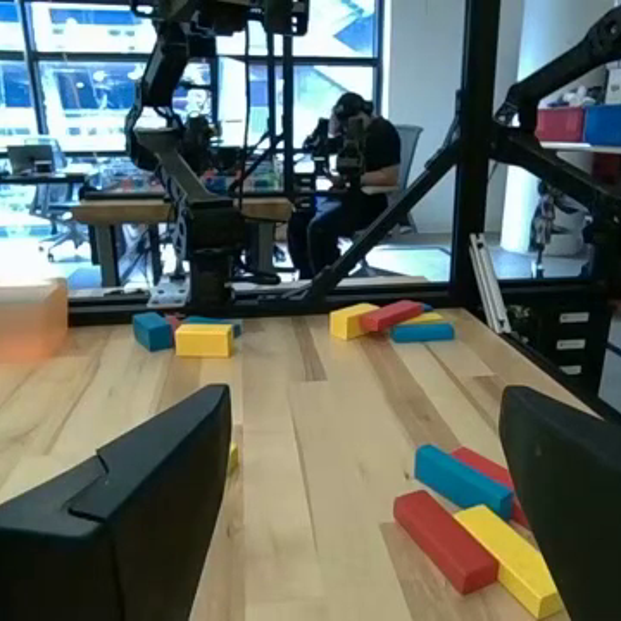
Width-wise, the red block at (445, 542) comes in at 26 mm.
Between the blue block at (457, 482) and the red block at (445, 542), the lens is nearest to the red block.
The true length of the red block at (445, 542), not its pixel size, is 75 mm.
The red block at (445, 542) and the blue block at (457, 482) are 60 mm apart.
